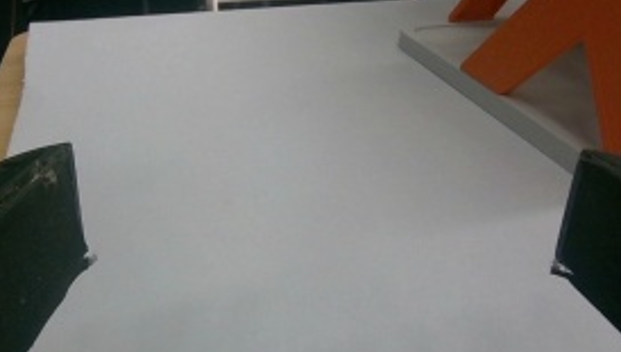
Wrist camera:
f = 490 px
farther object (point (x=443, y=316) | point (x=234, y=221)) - Point (x=234, y=221).
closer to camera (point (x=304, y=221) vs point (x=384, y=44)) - Point (x=304, y=221).
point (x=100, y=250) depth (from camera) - 17.5 centimeters.
